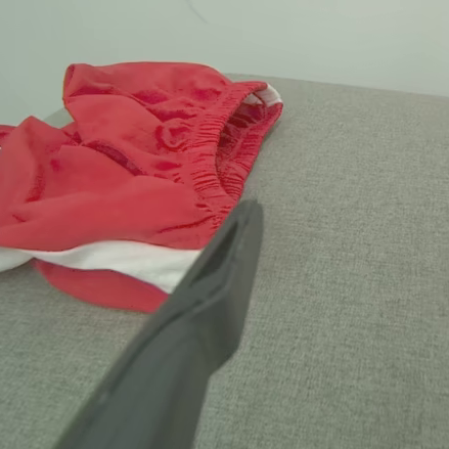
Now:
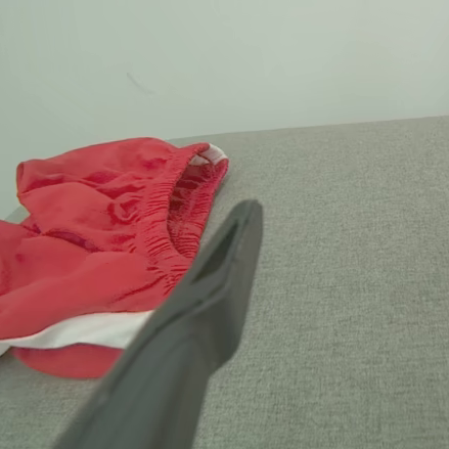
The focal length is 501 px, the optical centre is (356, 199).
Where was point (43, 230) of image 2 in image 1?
[85, 140]
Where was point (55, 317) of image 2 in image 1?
[87, 237]
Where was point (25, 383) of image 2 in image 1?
[42, 298]
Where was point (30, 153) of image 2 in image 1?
[77, 56]
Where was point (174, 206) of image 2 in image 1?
[222, 142]
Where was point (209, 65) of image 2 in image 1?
[272, 3]
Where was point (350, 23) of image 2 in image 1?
out of view
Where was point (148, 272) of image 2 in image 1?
[196, 209]
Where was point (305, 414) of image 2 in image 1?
[339, 396]
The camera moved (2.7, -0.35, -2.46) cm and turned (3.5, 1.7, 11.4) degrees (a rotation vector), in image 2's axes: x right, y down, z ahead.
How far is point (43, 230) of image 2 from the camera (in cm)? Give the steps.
In image 1: (85, 140)
Lens distortion: too large to triangulate
Estimated depth ~ 30.2 cm
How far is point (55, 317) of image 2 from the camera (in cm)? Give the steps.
In image 1: (87, 237)
Lens distortion: too large to triangulate
Estimated depth ~ 23.2 cm
